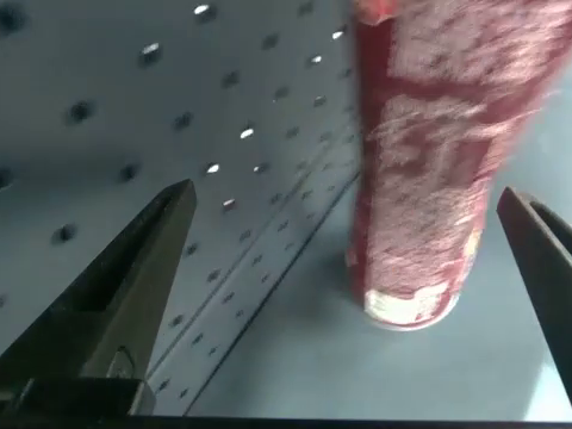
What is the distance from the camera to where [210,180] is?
0.486ft

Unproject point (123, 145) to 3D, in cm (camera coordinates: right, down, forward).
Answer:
(-4.3, -1.9, 11.0)

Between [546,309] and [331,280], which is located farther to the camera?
[331,280]

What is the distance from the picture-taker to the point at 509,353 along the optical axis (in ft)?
0.67

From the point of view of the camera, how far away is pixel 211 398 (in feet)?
0.69

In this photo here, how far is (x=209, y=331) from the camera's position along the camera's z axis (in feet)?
0.64

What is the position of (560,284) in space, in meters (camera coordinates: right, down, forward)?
(0.065, 0.016, 0.087)

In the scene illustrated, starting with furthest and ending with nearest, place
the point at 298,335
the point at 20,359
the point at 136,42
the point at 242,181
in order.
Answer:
the point at 298,335 → the point at 242,181 → the point at 136,42 → the point at 20,359

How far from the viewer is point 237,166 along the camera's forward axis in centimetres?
16.1

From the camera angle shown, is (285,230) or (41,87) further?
(285,230)

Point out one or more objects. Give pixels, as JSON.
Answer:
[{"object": "back can", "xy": [435, 179]}]

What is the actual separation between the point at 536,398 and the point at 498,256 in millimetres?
86

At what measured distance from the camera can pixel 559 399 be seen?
188 millimetres

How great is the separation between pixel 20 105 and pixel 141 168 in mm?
37

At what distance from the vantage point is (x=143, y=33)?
102 millimetres

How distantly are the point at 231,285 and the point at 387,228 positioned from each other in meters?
0.09

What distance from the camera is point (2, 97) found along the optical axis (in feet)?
0.27

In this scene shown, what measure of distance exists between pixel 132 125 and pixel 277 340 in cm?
15.6
